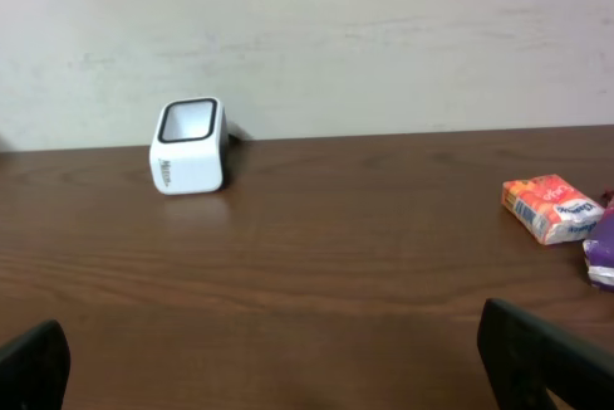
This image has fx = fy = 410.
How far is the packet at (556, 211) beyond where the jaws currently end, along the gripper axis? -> about 244 mm
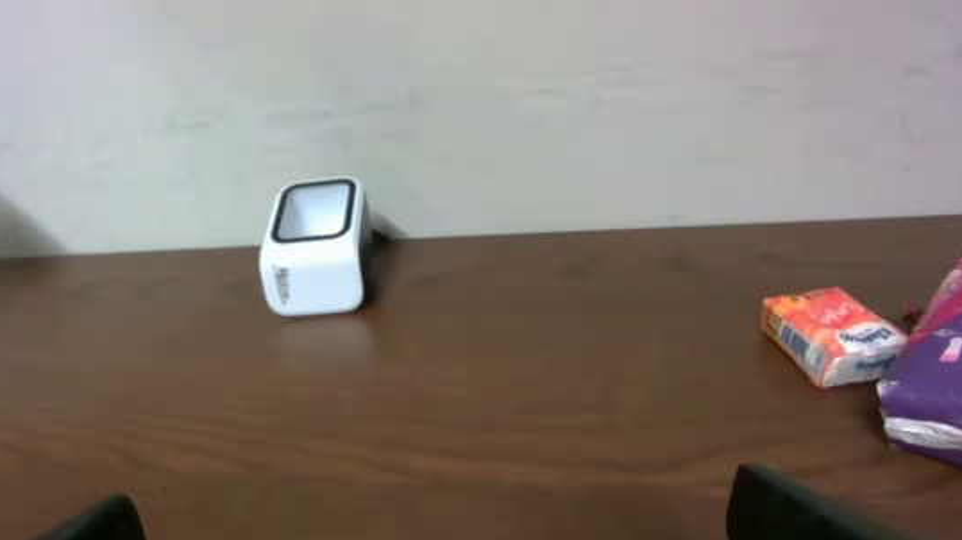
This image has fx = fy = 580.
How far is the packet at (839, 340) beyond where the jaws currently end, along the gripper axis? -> about 244 mm
